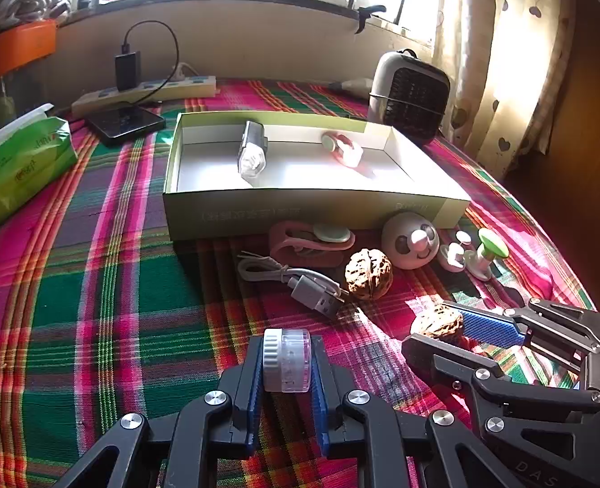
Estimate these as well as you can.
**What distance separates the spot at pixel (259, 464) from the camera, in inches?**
3.4 in

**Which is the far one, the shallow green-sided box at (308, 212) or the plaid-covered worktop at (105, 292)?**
the shallow green-sided box

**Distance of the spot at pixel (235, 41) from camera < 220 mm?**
no

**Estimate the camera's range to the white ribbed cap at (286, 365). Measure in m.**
0.095 m

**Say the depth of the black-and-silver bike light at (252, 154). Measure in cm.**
21.2 cm

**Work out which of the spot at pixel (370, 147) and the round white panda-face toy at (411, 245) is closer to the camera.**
the round white panda-face toy at (411, 245)

